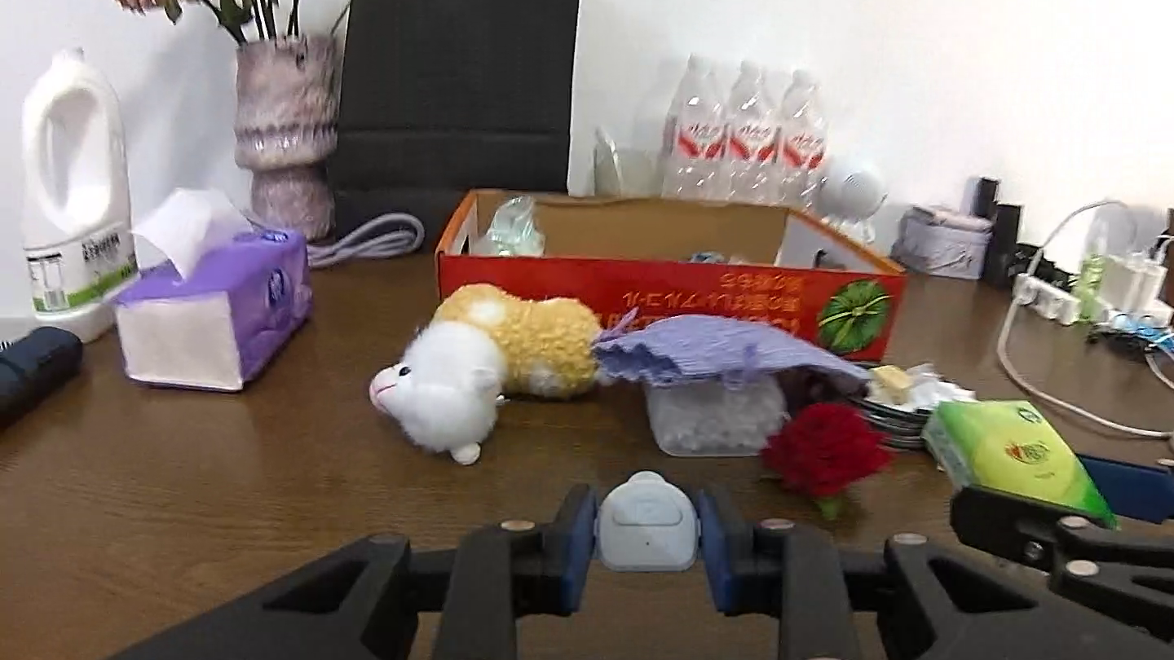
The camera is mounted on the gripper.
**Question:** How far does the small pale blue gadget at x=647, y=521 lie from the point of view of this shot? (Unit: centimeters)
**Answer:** 13 cm

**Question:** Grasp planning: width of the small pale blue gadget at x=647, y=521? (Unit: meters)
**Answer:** 0.02 m

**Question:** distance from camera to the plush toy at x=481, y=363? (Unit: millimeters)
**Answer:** 297 mm

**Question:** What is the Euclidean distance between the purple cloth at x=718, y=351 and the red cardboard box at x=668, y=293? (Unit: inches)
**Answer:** 5 in

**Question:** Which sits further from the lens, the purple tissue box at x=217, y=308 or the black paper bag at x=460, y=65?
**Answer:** the black paper bag

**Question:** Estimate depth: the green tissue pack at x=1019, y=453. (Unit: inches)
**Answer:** 7 in

